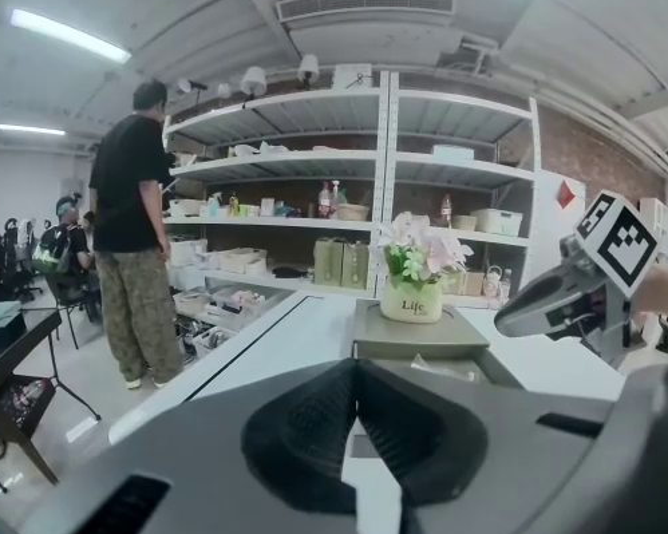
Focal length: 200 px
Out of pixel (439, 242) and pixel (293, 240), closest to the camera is pixel (439, 242).
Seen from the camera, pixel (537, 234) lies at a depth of 35.9 inches.
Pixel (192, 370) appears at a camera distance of 10.4 inches.
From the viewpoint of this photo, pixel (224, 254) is 58.8 inches away.
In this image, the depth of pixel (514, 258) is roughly 44.0 inches.
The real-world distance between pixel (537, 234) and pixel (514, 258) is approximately 10.0 inches.
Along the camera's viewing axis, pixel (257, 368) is 11.6 inches out.
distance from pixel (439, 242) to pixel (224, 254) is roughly 62.3 inches
